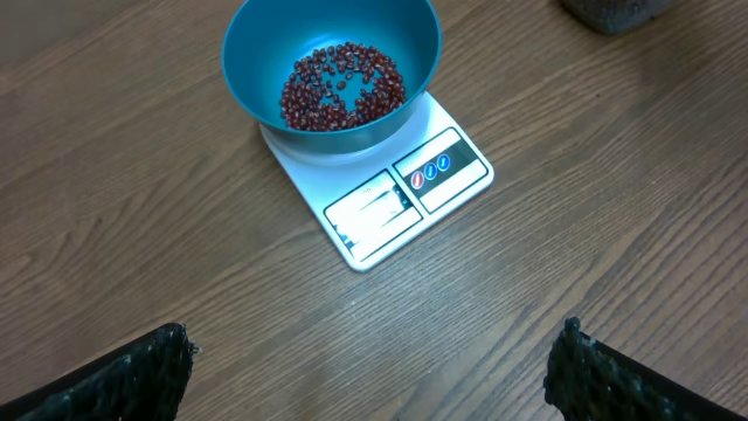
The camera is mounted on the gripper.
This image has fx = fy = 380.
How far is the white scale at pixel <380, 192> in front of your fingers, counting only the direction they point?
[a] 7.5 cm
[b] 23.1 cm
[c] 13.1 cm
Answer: b
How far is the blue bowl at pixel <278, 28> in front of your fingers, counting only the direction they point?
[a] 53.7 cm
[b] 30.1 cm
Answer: b
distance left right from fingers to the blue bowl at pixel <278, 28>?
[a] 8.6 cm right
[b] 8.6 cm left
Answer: b
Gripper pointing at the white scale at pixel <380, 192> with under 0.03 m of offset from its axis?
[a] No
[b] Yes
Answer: a
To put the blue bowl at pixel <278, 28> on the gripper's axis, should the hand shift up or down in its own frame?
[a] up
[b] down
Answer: a
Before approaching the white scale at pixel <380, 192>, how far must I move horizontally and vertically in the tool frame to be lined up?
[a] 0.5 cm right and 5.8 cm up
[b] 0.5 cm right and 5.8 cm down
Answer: b
